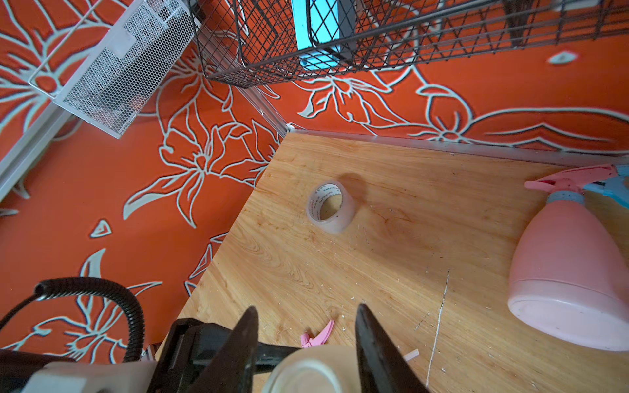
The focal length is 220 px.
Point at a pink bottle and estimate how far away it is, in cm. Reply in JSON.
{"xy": [568, 277], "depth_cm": 19.5}
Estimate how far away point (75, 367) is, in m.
0.09
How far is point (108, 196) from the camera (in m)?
0.50
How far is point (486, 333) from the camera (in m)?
0.27
